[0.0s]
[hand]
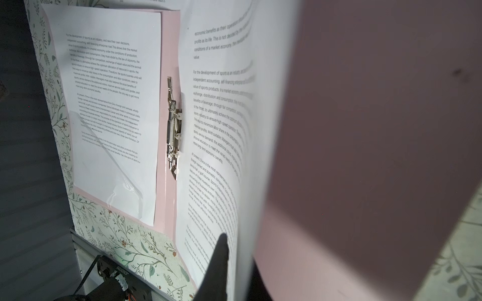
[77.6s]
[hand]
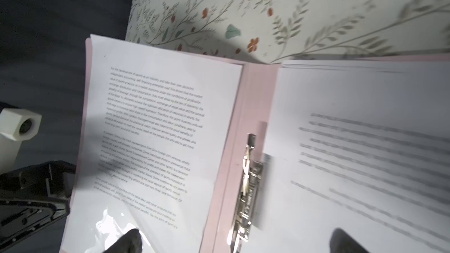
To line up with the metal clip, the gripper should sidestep right.
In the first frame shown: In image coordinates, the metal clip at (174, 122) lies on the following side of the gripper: left.
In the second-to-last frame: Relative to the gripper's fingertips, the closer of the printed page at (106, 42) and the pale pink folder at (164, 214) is the pale pink folder.
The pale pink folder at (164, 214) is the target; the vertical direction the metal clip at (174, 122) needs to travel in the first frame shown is down.
